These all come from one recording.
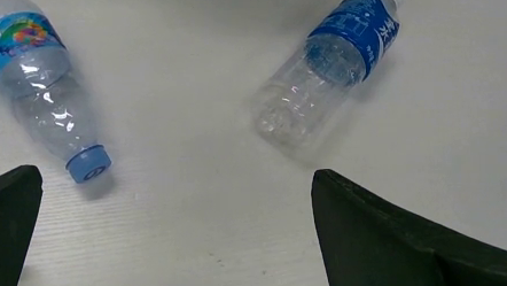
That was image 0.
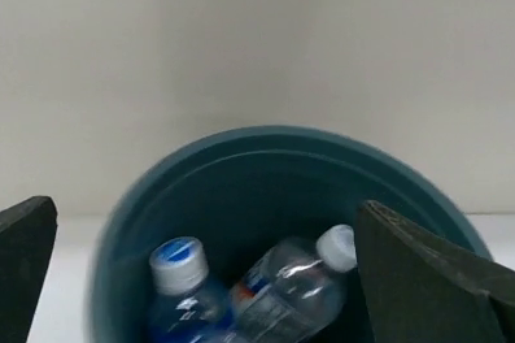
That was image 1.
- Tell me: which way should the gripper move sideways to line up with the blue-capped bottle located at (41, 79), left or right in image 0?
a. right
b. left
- b.
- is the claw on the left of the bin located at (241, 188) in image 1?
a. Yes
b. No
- a.
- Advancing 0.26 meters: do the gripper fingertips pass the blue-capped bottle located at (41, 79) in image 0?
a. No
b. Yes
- b.
